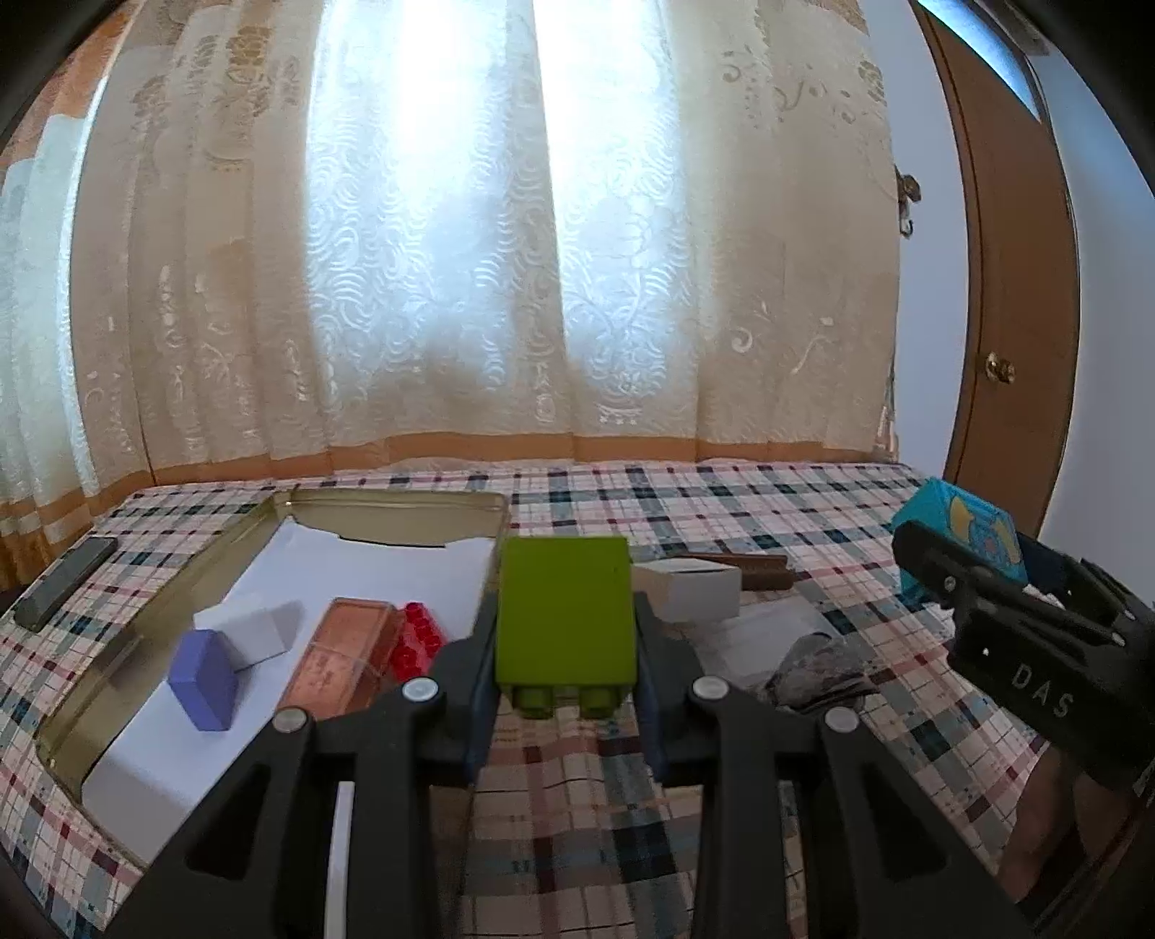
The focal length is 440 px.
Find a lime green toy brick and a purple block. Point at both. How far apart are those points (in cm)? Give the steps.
Lime green toy brick: pixel (567, 601), depth ≈ 9.8 cm
Purple block: pixel (202, 650), depth ≈ 14.7 cm
Gap across the image ≈ 18.0 cm
Depth gap = 14.7 - 9.8 = 4.9 cm
Distance = √(gap across the image² + depth gap²) = √(18.0² + 4.9²) = 18.7 cm
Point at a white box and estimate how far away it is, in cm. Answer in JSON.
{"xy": [683, 588], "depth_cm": 20.3}
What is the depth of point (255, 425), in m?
0.43
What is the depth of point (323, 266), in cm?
35.1
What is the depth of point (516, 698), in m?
0.09
